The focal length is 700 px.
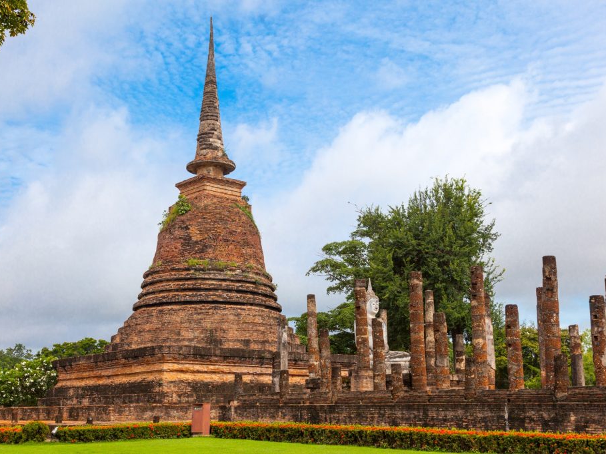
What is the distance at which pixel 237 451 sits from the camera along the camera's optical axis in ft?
48.0

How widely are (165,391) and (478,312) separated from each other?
1108 cm

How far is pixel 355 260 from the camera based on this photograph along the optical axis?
4144 cm

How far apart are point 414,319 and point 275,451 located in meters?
10.1

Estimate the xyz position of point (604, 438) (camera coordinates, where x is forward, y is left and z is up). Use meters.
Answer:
(12.69, -5.48, -3.85)

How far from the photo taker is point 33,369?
30.9 metres

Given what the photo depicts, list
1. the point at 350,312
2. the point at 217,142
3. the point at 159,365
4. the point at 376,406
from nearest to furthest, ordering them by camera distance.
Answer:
1. the point at 376,406
2. the point at 159,365
3. the point at 217,142
4. the point at 350,312

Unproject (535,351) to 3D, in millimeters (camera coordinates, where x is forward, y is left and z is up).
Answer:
(39410, -13091, -7054)

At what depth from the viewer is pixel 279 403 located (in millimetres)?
22386

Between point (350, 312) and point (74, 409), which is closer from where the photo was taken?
point (74, 409)

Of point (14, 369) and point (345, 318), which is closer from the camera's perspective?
point (14, 369)

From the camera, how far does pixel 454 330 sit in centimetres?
3473

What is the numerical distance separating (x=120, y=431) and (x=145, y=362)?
23.4ft

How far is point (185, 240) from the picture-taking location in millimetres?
29608

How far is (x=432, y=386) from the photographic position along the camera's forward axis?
2417 cm

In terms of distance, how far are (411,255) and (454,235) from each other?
2.34m

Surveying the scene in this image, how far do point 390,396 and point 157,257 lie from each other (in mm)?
14735

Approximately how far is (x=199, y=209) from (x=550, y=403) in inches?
725

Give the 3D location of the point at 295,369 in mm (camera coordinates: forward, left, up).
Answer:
(27646, 289, -5638)

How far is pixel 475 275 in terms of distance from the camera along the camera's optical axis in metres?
20.5

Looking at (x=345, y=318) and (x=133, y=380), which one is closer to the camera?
(x=133, y=380)

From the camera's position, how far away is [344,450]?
14944 mm

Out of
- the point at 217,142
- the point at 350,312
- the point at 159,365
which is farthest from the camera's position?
the point at 350,312
